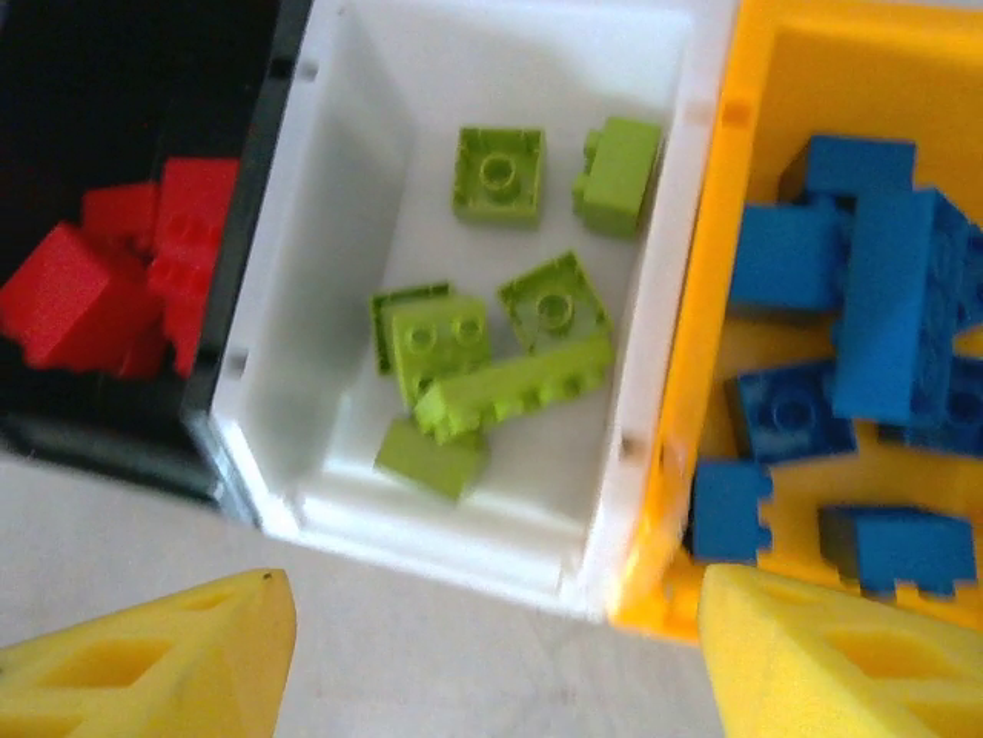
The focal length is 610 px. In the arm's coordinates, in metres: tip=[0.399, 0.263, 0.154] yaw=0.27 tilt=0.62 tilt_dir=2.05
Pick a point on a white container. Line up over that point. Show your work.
White container: at (354, 200)
Spot straight below the gripper: (542, 526)
Offset right in the image ≈ -0.062 m
Offset up in the image ≈ 0.110 m
Image right, in the arm's axes = (cos(yaw), sin(yaw)) = (cos(0.27), sin(0.27)) = (0.964, 0.267)
Image up, in the arm's axes = (-sin(yaw), cos(yaw)) = (-0.267, 0.964)
Move = offset right · image right + offset up · image up = -0.062 · (0.964, 0.267) + 0.110 · (-0.267, 0.964) = (-0.089, 0.089) m
Target = tip + move = (0.399, 0.263) + (-0.089, 0.089) = (0.310, 0.352) m
Distance to move = √((-0.089)² + 0.089²) = 0.126 m
Lined up to begin with (within 0.02 m)? 0.126 ≥ 0.02, so no
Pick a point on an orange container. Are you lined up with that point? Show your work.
Orange container: at (707, 308)
Spot straight below the gripper: (542, 526)
Offset right in the image ≈ 0.045 m
Offset up in the image ≈ 0.058 m
Image right, in the arm's axes = (cos(yaw), sin(yaw)) = (cos(0.27), sin(0.27)) = (0.964, 0.267)
Image up, in the arm's axes = (-sin(yaw), cos(yaw)) = (-0.267, 0.964)
Move = offset right · image right + offset up · image up = 0.045 · (0.964, 0.267) + 0.058 · (-0.267, 0.964) = (0.028, 0.068) m
Target = tip + move = (0.399, 0.263) + (0.028, 0.068) = (0.427, 0.331) m
Distance to move = √(0.028² + 0.068²) = 0.074 m
Lined up (within 0.02 m)? 0.074 ≥ 0.02, so no
